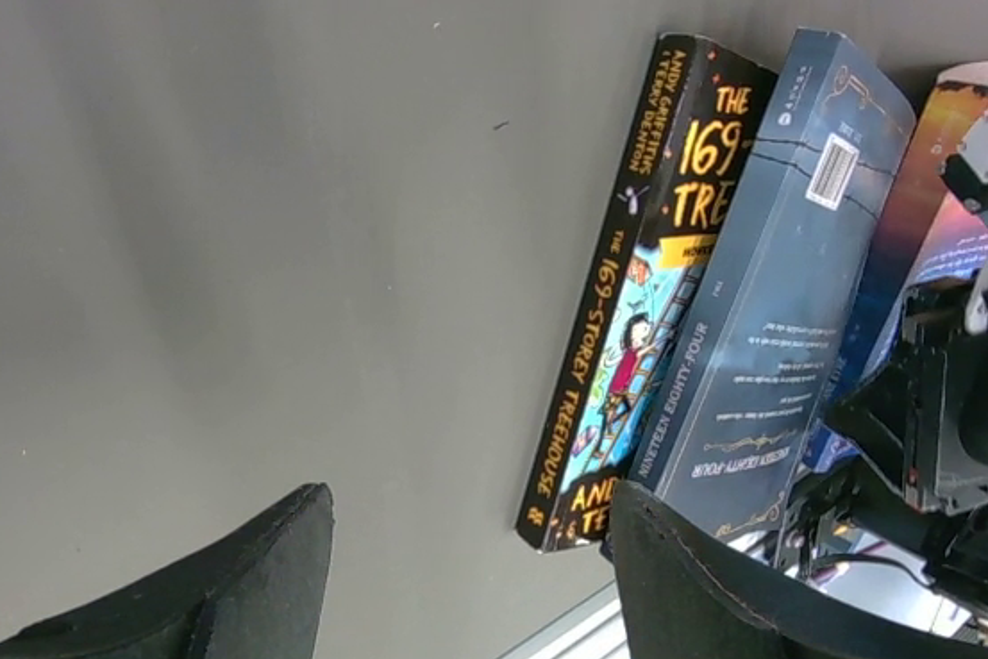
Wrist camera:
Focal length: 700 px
The correct sideways move for the gripper to line up with the grey-blue book at 778,286 is to the right.
To bring the black Treehouse book at 644,286 to the horizontal middle of the image, push it to the left.
